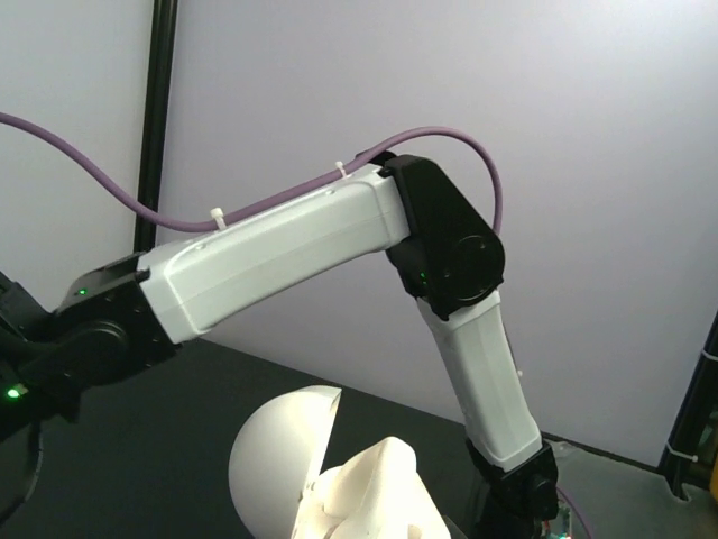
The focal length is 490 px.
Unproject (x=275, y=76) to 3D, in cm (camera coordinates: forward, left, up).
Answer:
(84.9, 14.4, 33.3)

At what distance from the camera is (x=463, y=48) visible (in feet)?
2.45

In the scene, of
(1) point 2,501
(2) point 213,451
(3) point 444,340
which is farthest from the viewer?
(2) point 213,451

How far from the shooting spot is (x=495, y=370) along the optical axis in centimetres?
41.9

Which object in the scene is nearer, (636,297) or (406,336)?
(636,297)

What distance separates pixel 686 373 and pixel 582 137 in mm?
393

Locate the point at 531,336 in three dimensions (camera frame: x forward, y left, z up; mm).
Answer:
(790, -282, -109)

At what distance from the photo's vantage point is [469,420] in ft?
1.49

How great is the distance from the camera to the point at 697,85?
66.1 cm

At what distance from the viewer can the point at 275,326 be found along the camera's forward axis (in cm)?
92.7

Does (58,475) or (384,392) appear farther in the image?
(384,392)

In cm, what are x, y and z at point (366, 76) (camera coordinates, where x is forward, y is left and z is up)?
(80.1, -1.2, 31.5)

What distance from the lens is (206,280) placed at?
31.1cm

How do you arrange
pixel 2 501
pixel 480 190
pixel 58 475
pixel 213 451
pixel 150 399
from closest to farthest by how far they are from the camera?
pixel 2 501
pixel 58 475
pixel 213 451
pixel 150 399
pixel 480 190

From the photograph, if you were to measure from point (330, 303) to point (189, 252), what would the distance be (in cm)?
57.9

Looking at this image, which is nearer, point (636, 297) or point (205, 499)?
point (205, 499)

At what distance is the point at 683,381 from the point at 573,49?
52.7 centimetres

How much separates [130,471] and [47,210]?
452 mm

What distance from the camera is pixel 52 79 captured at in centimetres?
72.6

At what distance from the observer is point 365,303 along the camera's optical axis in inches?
33.99

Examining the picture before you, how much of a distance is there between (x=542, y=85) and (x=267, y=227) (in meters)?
0.58

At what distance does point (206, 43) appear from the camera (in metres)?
0.88

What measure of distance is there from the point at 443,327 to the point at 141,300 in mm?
220
